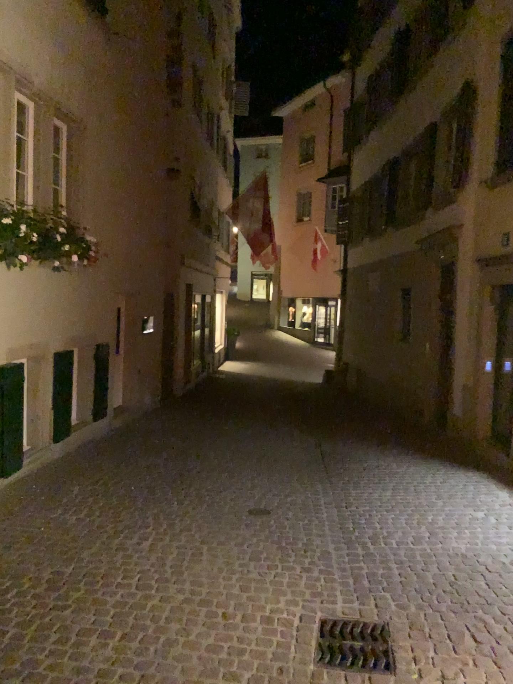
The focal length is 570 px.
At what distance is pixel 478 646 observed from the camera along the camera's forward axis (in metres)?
2.97

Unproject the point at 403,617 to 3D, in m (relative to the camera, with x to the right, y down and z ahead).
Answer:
(0.84, 1.61, 3.23)

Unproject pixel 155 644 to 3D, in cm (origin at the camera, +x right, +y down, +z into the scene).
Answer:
(-51, 156, 286)

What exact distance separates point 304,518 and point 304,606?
1390 millimetres

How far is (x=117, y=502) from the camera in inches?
193

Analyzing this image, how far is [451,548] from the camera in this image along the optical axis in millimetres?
4141

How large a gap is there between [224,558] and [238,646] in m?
0.99

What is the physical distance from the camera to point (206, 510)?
188 inches

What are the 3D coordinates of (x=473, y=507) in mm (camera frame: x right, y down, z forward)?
(1904, 1516, 4969)

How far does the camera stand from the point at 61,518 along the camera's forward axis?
448cm

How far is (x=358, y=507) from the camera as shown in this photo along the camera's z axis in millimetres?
4961

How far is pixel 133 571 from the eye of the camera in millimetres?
3605

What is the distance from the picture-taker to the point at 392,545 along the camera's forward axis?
4.19 metres

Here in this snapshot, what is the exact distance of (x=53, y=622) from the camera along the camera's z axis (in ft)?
9.75
